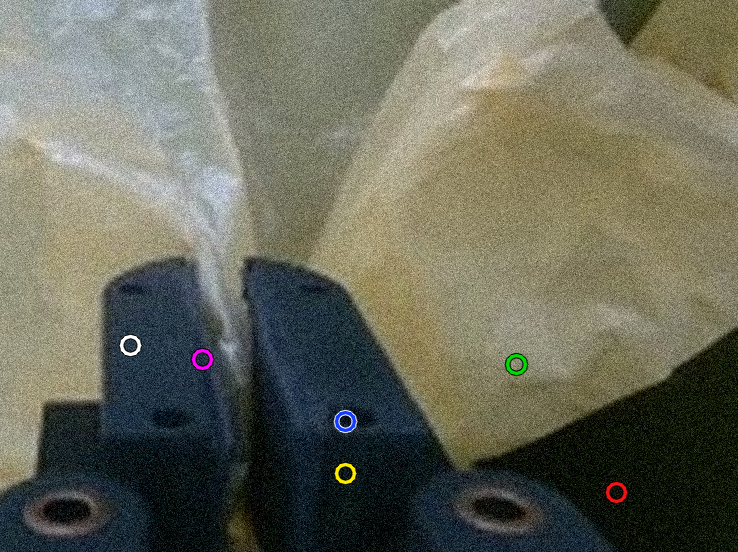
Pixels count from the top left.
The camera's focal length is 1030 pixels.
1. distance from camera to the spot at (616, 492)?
27.6 centimeters
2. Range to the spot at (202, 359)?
9.0 centimeters
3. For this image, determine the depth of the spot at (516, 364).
15.7 centimeters
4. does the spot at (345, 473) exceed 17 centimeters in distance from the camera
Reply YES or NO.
NO
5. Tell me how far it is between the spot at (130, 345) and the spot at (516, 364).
7.8 centimeters
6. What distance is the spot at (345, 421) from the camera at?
8.4 centimeters
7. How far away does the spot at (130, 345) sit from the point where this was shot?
9.2 centimeters
